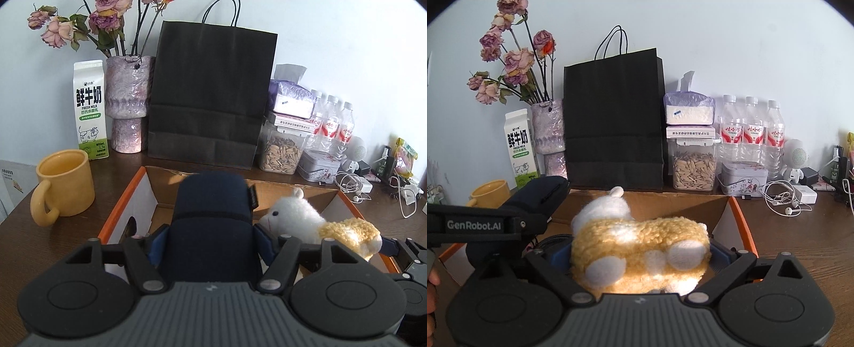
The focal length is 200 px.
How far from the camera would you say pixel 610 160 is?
47.5 centimetres

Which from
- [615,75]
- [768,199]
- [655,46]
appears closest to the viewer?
[768,199]

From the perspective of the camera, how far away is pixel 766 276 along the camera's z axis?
0.062 metres

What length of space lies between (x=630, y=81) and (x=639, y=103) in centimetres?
5.5

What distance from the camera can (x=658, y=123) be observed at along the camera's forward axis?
0.406 meters

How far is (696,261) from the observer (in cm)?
10.5

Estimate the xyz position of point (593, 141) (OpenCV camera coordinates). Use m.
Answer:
(-0.118, -0.125, 0.470)

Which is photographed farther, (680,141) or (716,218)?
(680,141)

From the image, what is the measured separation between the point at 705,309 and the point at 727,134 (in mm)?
469

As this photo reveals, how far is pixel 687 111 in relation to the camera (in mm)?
368

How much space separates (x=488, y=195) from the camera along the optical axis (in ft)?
1.011

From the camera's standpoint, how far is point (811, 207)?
32.5cm

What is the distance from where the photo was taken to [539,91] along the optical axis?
45.9 centimetres

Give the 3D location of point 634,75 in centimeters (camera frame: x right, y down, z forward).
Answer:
(-1.6, -25.8, 38.2)

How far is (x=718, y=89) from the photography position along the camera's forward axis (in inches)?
17.29

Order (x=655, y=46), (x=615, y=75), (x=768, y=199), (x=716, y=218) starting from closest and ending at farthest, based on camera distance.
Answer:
(x=716, y=218), (x=768, y=199), (x=615, y=75), (x=655, y=46)

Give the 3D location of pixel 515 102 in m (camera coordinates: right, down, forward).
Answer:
(-0.482, -0.347, 0.589)

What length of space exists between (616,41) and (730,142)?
415mm

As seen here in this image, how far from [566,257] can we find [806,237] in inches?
14.12

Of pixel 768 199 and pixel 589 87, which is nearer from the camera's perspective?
pixel 768 199

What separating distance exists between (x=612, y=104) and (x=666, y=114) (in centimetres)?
13.5

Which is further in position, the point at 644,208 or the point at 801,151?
the point at 801,151

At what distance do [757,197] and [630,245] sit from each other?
394 mm
